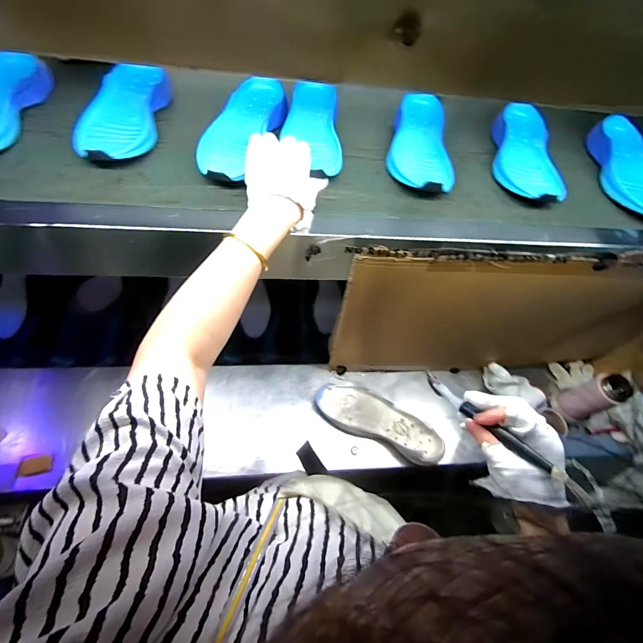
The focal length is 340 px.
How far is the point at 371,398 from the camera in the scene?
79.3 centimetres

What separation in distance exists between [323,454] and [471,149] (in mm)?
647

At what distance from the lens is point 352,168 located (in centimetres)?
54.1

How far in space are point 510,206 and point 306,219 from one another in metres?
0.347

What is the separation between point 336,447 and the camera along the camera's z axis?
0.730 metres

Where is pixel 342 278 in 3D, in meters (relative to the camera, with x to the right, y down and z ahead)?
(0.033, -0.066, 0.524)

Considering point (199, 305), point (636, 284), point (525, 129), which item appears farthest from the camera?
point (636, 284)

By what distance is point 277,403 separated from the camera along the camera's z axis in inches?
29.60

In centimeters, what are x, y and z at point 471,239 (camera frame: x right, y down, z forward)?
(21.4, -11.7, 48.9)

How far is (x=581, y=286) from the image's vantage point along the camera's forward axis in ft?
2.973

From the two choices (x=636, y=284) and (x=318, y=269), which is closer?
(x=318, y=269)

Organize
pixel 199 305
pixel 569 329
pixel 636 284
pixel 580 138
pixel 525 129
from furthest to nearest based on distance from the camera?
pixel 569 329 > pixel 636 284 > pixel 580 138 > pixel 525 129 > pixel 199 305

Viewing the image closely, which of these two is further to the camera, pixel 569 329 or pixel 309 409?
pixel 569 329

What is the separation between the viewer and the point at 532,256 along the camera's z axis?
20.30 inches

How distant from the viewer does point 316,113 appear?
55.1cm

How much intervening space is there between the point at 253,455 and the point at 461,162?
25.90 inches

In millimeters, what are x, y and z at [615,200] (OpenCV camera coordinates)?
(504, -207, 588)

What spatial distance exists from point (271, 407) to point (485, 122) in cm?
71.3

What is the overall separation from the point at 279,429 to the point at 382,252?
443 mm

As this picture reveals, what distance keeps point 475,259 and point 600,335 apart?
641 mm

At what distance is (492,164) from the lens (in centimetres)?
58.3

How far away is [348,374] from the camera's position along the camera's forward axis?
2.710 feet
